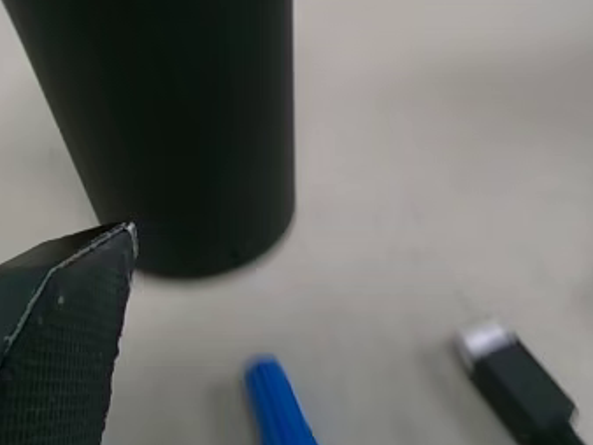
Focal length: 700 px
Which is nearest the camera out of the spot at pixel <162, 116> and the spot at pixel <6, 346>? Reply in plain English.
It looks like the spot at pixel <6, 346> is nearer.
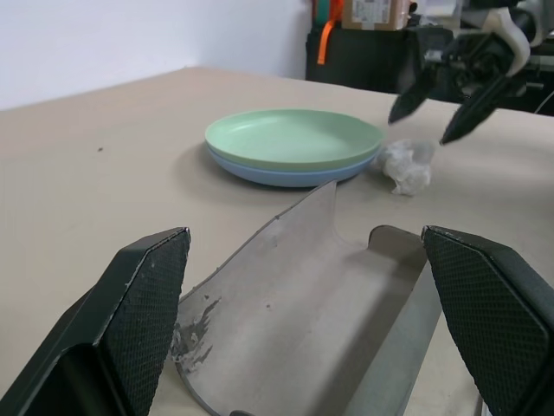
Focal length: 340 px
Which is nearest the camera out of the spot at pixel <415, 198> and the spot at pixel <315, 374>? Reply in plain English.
It looks like the spot at pixel <315, 374> is nearer.
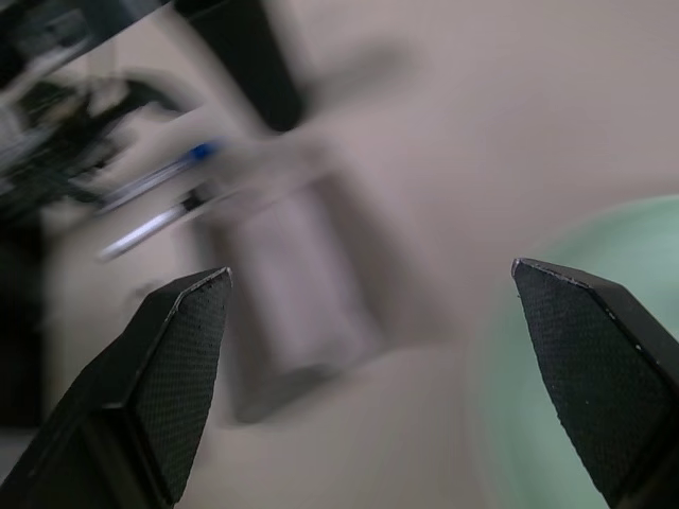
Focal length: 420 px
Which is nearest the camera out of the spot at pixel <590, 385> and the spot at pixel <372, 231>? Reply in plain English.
It looks like the spot at pixel <590, 385> is nearer.
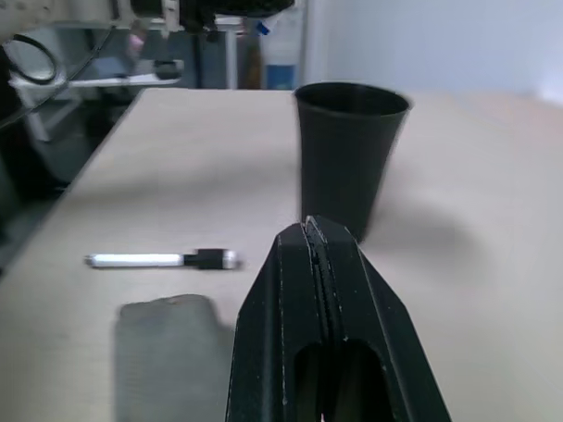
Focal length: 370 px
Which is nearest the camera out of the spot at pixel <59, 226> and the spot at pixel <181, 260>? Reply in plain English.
It looks like the spot at pixel <181, 260> is nearer.
